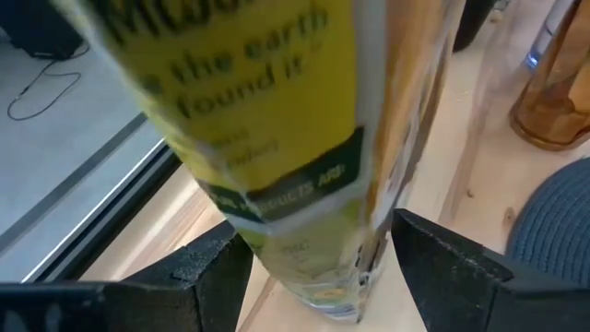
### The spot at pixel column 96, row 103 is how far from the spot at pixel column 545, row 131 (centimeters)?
195 centimeters

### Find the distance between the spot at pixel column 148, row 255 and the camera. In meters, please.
0.24 meters

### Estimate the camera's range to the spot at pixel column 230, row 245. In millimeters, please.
76 millimeters

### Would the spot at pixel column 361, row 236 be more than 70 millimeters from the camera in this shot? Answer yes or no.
yes

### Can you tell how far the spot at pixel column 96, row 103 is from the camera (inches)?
65 inches

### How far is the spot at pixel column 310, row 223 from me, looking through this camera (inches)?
3 inches

